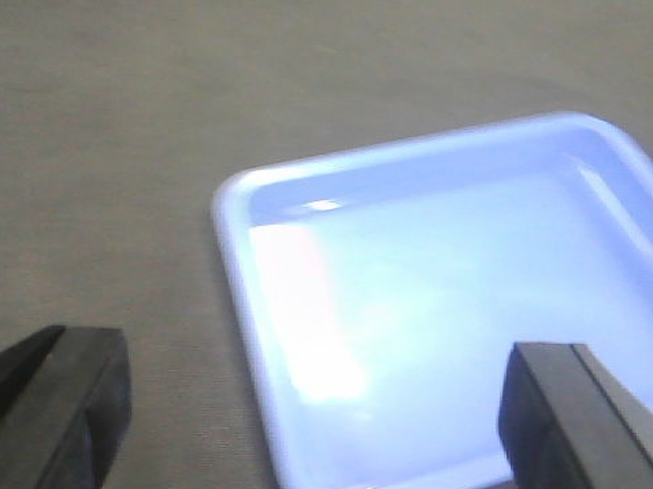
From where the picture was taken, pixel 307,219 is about 51.4 centimeters away.
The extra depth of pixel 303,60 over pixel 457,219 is 12.3 centimeters.
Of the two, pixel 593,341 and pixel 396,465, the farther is pixel 593,341.
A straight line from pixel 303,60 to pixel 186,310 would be 30.1 centimeters long.
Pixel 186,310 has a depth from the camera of 45.1 centimeters.
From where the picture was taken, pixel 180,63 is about 63.2 centimeters away.
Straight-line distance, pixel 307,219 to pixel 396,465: 19.7 centimeters.
